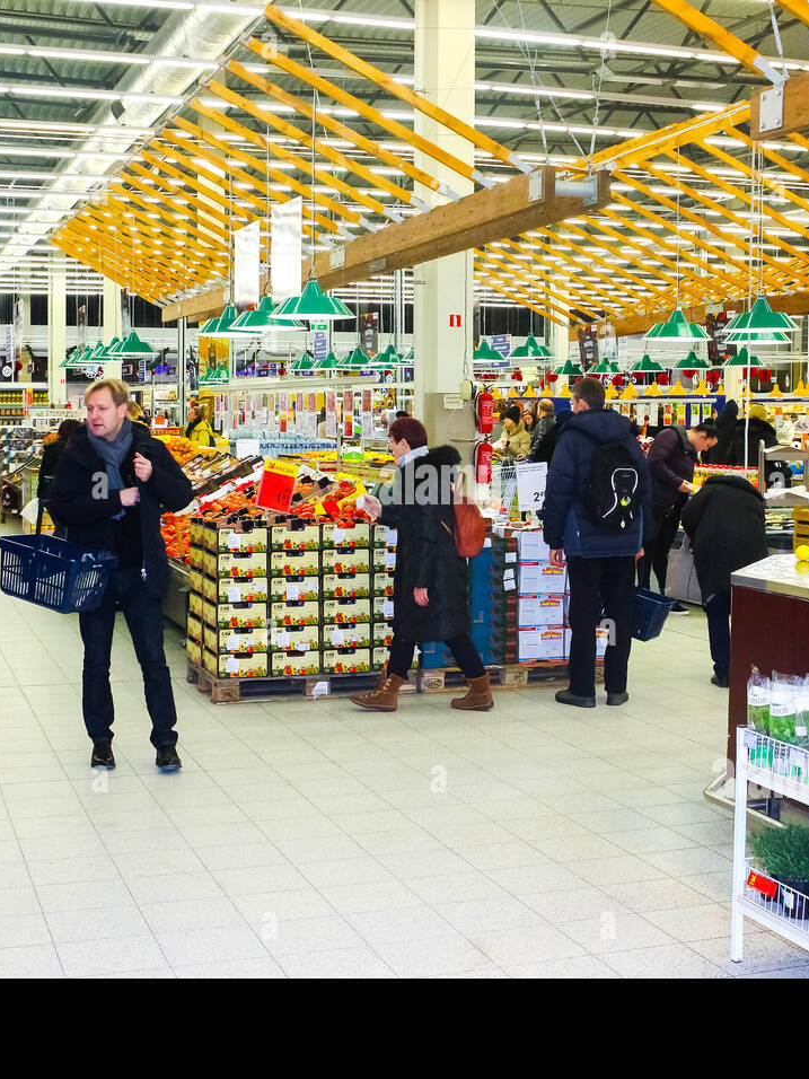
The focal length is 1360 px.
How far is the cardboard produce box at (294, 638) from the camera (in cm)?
755.5
